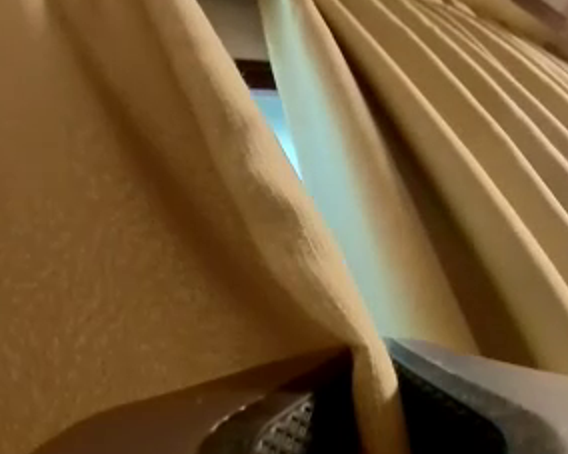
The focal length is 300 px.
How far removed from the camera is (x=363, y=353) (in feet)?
0.310

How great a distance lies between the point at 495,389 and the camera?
0.061 m

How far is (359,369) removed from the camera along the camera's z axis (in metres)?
0.093

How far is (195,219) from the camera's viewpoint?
0.139 metres

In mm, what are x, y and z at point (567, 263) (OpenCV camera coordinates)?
(199, 33, 155)

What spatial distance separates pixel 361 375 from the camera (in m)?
0.092

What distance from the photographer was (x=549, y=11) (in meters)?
0.594

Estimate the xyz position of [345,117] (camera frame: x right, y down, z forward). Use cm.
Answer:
(3.9, -7.4, 19.1)

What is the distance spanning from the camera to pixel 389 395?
8.6 centimetres

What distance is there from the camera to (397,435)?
8.4 cm

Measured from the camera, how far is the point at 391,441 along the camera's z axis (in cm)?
8.4
